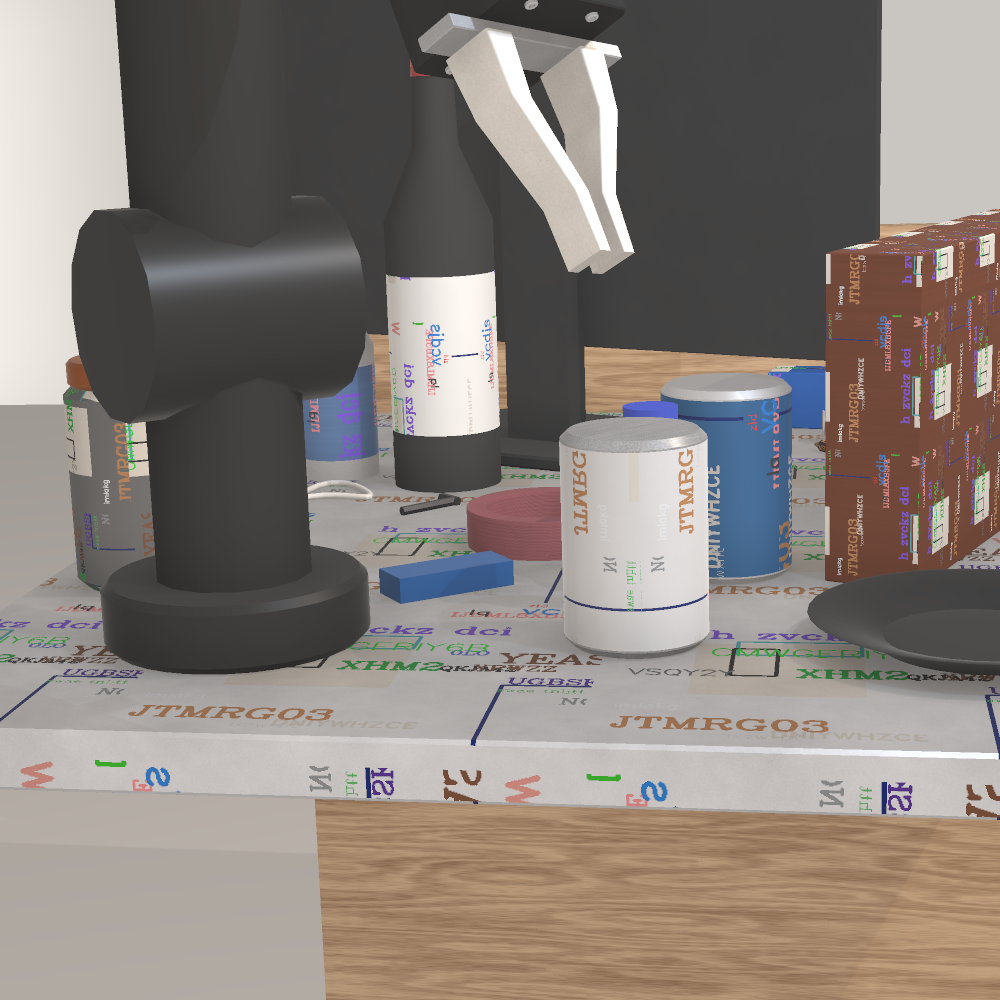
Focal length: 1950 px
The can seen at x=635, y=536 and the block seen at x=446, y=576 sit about 17.3 cm from each other.
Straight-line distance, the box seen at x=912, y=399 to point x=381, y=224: 62.2 cm.
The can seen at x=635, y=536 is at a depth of 95.1 cm.
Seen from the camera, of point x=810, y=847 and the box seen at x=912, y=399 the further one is point x=810, y=847.
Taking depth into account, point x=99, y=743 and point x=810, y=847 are 98.8 cm apart.
